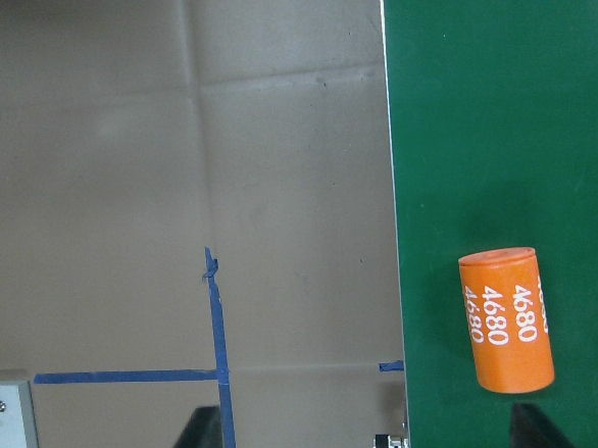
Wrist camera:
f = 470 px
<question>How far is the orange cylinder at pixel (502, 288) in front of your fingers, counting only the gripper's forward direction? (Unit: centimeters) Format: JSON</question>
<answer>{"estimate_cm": 11.6}</answer>
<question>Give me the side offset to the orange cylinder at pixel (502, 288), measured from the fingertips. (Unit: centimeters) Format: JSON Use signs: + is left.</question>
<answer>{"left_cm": -8.8}</answer>
